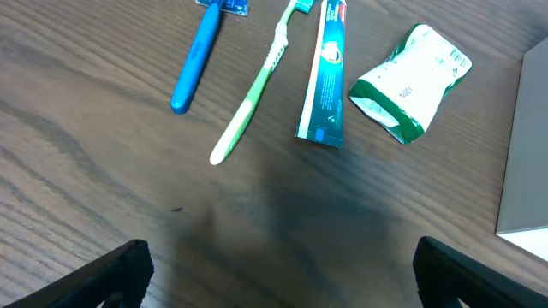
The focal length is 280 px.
Lateral alignment with the green Dettol soap packet at [398, 92]: which direction should the gripper move?
Right
If the gripper travels 20cm the way it's pointing, do its fingertips stop short of the point level with the toothpaste tube at [320, 125]? (Y/N)
N
Is the toothpaste tube at [320, 125] on the left-hand side of the gripper? (Y/N)
N
If the gripper moves 26cm forward, will its fingertips undershoot the green Dettol soap packet at [398, 92]? (Y/N)
N
